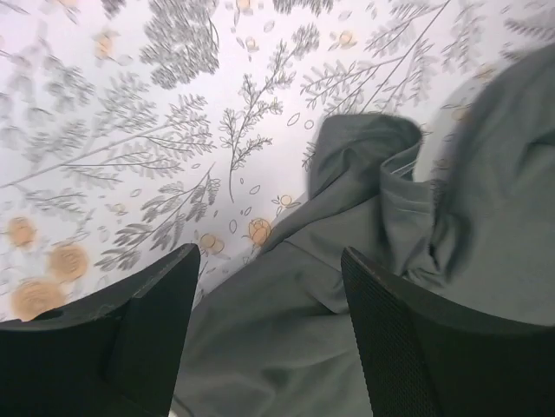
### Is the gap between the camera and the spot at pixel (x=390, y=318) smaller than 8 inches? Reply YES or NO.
YES

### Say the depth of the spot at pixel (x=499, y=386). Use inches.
2

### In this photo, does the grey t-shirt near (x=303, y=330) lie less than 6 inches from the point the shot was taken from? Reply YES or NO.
NO

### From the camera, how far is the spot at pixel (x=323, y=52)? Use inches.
9

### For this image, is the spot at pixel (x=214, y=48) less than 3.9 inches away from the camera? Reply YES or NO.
NO

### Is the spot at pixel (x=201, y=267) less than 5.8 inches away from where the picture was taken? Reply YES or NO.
NO

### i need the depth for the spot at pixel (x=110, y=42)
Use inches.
9

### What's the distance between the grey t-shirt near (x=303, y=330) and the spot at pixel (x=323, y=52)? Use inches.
8

